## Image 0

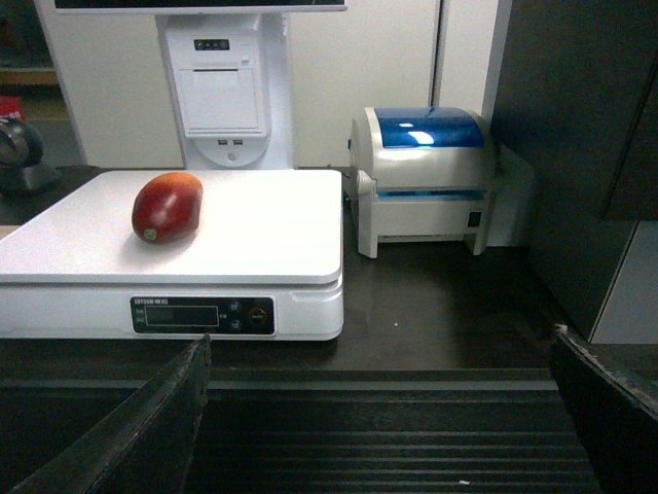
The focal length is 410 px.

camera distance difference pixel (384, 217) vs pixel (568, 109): 192 millimeters
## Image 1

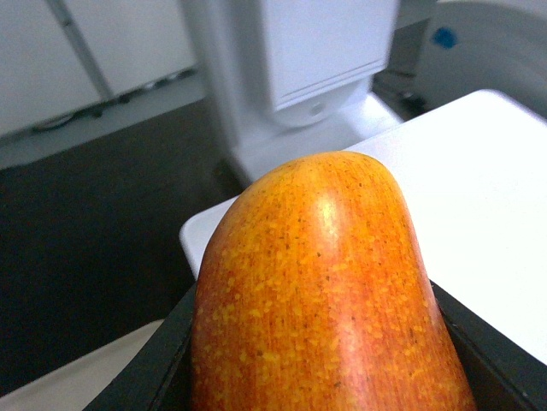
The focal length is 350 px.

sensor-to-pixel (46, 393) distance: 325 millimeters
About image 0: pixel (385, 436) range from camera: 443 millimeters
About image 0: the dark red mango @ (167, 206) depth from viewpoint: 383 millimeters
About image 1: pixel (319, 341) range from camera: 60 millimeters
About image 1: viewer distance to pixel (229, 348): 64 millimeters
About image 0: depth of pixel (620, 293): 378 millimeters
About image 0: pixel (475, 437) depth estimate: 447 millimeters
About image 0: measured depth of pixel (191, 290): 367 millimeters
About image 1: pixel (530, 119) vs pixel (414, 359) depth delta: 268 millimeters
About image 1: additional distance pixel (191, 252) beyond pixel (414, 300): 208 millimeters
